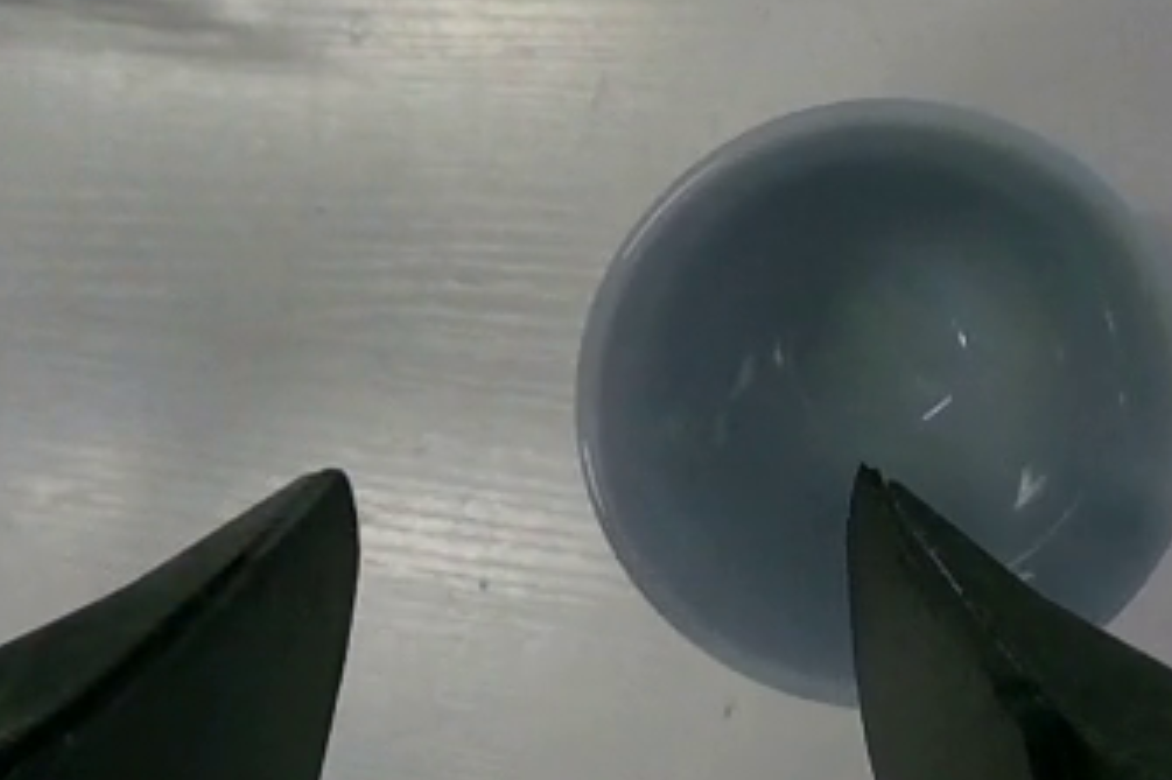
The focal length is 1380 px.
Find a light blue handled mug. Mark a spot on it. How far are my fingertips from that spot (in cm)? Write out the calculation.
Where the fingertips would meet: at (594, 513), depth: about 14.9 cm
Light blue handled mug: at (900, 288), depth: about 25.6 cm
Forward = object depth - fingertip depth = 25.6 - 14.9 = 10.7 cm
Right of the fingertips: about 5.3 cm
Down from the fingertips: about -2.9 cm
Distance = sqrt(forward^2 + right^2 + down^2) = sqrt(10.7^2 + 5.3^2 + (-2.9)^2) = 12.3 cm
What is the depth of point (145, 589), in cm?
11.0
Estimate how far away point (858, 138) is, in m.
0.19
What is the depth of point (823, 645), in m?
0.20
